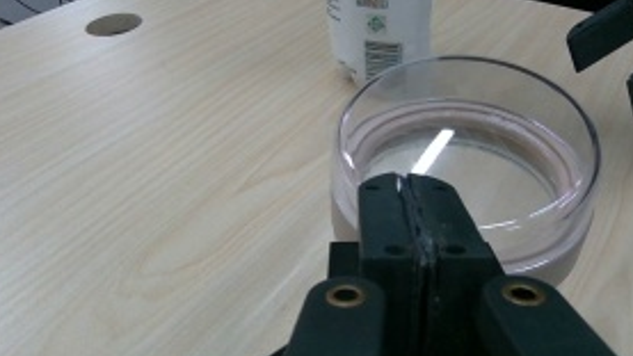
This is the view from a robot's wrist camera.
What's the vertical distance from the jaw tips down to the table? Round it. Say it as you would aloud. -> Eleven centimetres.
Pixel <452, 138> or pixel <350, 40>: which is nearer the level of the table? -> Pixel <350, 40>.
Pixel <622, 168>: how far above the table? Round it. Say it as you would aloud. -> Zero centimetres.
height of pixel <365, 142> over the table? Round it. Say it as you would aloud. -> Nine centimetres.
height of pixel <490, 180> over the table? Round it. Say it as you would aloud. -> Eight centimetres.
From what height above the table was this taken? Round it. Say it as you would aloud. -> Nineteen centimetres.
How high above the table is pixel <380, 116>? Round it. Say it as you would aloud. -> Ten centimetres.
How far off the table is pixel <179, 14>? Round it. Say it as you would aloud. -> Zero centimetres.
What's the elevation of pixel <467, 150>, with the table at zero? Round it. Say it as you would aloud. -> Eight centimetres.
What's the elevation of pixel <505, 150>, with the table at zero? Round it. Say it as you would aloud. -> Nine centimetres.
